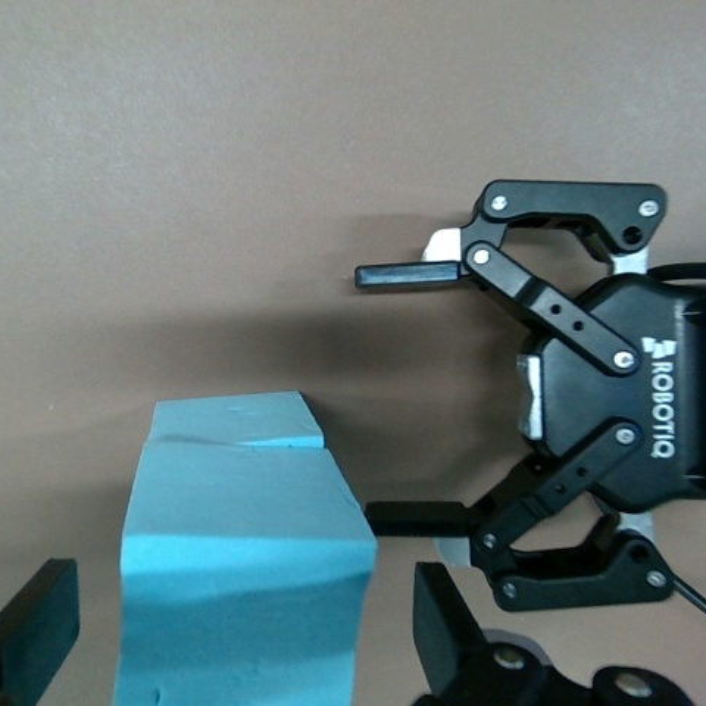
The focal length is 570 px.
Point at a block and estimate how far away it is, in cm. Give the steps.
Location: (247, 562)
Edge pixels: (123, 545), (374, 556)
Size in pixels = √((374 − 123)² + (556 − 545)²) = 251 px
True size ≈ 5.7 cm
Depth = focal length × true size / size in pixels = 570 × 5.7 / 251 = 12.9 cm
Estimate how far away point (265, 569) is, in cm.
12.9
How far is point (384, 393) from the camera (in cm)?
26.1
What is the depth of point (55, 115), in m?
0.218
